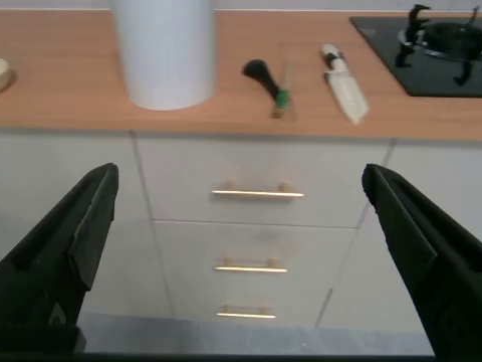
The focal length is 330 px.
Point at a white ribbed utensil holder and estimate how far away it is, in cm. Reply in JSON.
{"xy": [162, 50], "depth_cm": 40.2}
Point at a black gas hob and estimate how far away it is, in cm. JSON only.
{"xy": [451, 50], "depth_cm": 57.7}
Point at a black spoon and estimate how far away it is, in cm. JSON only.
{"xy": [262, 74], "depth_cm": 51.3}
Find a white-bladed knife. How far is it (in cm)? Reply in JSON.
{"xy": [343, 85], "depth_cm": 49.0}
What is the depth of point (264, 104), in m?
0.479
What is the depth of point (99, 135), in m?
0.468
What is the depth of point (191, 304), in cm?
80.9
